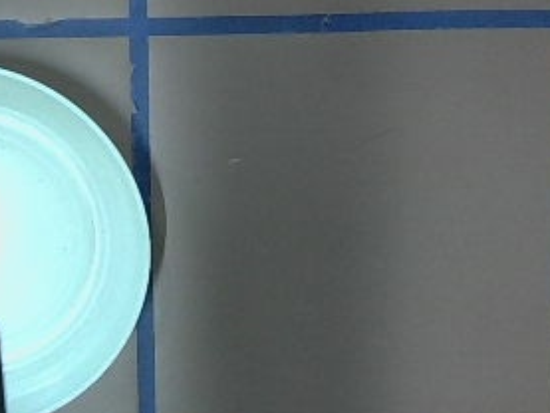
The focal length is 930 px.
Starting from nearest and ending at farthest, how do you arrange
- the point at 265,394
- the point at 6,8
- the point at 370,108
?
1. the point at 6,8
2. the point at 370,108
3. the point at 265,394

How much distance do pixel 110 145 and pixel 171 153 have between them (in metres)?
0.039

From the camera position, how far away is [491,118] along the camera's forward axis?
510 mm

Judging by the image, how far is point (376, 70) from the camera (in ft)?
1.633

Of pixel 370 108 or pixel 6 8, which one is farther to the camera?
pixel 370 108

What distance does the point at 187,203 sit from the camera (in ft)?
1.660

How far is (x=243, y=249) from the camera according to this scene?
1.689 feet

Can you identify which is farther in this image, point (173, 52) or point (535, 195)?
point (535, 195)

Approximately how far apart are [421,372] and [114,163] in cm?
21.1

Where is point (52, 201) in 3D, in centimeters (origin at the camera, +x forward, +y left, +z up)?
(49.2, 11.9, 0.3)

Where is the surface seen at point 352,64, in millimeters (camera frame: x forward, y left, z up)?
(496, -41, 76)

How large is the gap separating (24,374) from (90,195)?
10.7cm

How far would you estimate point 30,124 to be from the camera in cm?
47.7

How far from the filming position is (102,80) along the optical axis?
1.593ft

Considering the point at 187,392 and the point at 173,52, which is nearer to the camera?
the point at 173,52

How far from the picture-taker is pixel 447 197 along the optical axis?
1.700 ft

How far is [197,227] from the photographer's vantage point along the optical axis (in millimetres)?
510

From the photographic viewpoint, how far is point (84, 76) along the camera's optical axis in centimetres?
48.4

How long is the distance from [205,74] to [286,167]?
2.65 inches

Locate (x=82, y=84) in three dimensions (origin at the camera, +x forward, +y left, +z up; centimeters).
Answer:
(48.5, 10.2, 6.5)

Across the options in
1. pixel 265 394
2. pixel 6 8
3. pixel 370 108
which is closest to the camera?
pixel 6 8

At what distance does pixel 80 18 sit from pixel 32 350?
0.600 feet

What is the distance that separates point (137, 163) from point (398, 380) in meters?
0.192
